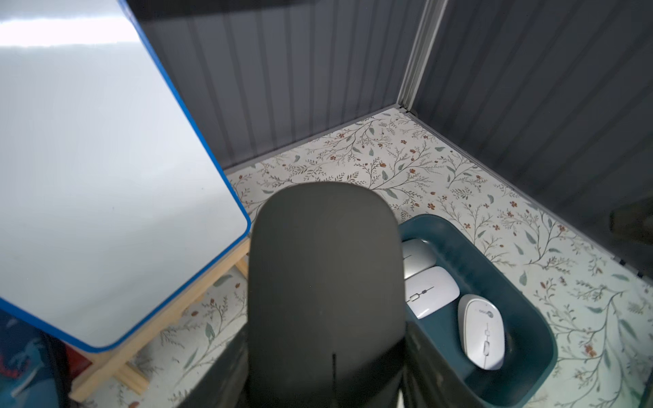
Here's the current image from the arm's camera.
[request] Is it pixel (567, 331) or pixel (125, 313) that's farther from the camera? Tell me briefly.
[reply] pixel (567, 331)
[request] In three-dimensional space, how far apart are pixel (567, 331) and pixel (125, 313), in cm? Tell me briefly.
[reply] Around 62.8 cm.
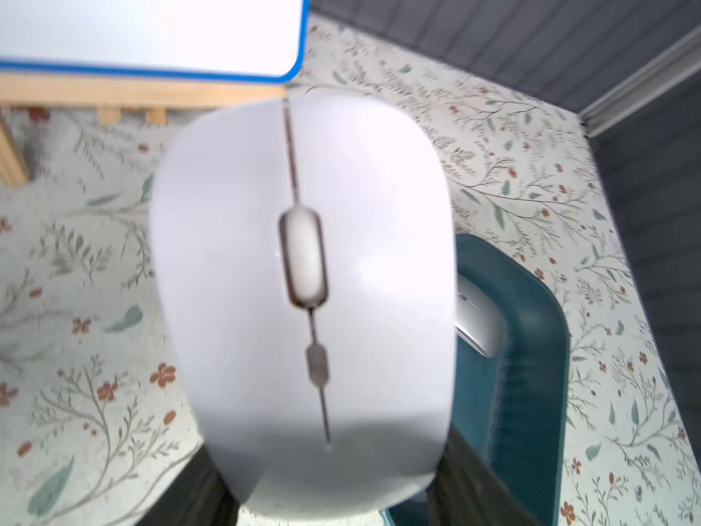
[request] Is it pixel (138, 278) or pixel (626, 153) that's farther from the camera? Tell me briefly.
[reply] pixel (626, 153)
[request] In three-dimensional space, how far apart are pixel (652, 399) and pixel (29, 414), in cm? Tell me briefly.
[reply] Around 67.3 cm.
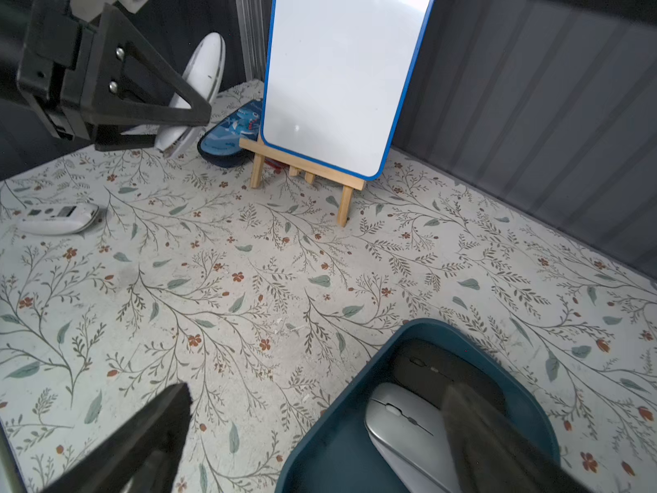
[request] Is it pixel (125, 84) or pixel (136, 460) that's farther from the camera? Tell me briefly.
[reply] pixel (125, 84)
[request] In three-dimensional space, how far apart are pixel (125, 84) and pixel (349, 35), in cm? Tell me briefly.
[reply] Around 27.5 cm.
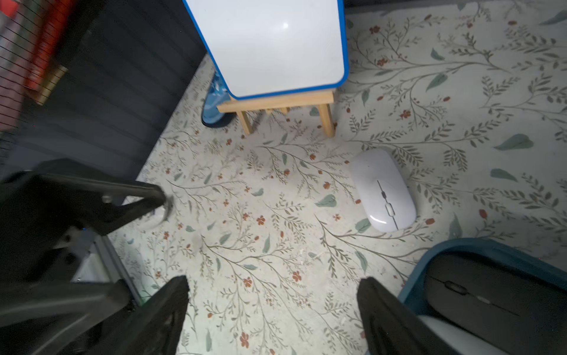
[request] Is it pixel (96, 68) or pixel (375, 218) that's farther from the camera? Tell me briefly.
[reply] pixel (96, 68)
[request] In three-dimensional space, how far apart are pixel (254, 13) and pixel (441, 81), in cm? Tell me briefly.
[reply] Around 27.8 cm.
